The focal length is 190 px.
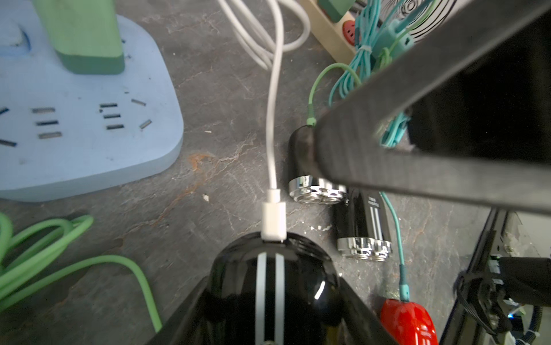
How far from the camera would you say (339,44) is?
0.897ft

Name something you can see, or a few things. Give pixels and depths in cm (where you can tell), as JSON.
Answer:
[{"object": "black shaver", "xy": [270, 302], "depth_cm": 6.5}, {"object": "red shaver", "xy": [408, 323], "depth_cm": 17.0}, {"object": "white cable", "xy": [271, 109]}]

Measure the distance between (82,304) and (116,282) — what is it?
1.6cm

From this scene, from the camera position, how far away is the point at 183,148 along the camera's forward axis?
14.9 cm

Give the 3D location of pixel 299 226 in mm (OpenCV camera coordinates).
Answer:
(24, 45, 178)

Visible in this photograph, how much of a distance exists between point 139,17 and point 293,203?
0.655ft

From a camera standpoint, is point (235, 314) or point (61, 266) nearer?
point (235, 314)

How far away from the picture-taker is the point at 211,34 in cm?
19.4

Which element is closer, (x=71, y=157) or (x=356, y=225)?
(x=71, y=157)

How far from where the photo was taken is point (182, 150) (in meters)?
0.15

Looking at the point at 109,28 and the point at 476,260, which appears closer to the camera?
the point at 109,28

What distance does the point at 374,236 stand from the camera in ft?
0.56

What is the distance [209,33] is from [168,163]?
0.459 ft

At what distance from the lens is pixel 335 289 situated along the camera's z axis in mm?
71

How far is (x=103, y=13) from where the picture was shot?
0.09 metres

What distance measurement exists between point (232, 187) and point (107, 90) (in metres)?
0.10

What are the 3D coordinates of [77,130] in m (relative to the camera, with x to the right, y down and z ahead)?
(-0.098, -0.021, 0.097)

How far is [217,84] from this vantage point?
7.06 inches
